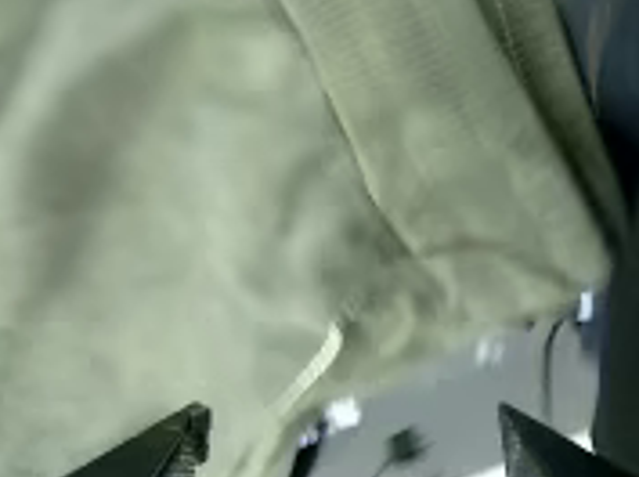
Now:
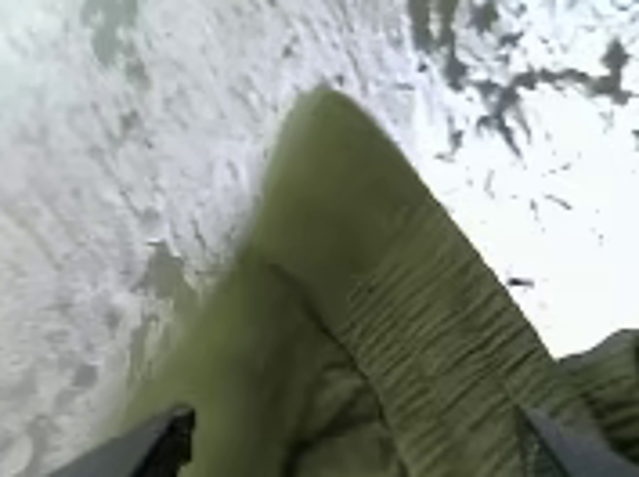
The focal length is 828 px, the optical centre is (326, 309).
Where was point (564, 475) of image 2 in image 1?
on the gripper
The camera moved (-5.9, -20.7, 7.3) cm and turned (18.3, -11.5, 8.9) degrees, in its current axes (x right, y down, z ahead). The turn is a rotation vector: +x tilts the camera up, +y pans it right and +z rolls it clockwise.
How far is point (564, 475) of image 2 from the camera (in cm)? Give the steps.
In image 1: it moves with the camera, so can't triangulate
Depth ≈ 13.8 cm
